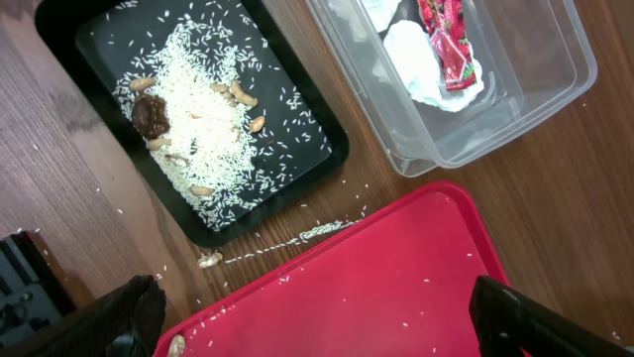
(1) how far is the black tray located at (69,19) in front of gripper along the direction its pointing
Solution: 27.1cm
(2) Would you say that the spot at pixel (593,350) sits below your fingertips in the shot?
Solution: Yes
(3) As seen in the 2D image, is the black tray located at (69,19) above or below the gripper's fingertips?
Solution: Above
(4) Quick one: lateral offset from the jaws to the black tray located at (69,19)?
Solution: Left by 23.8cm
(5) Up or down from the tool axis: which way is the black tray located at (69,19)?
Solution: Up
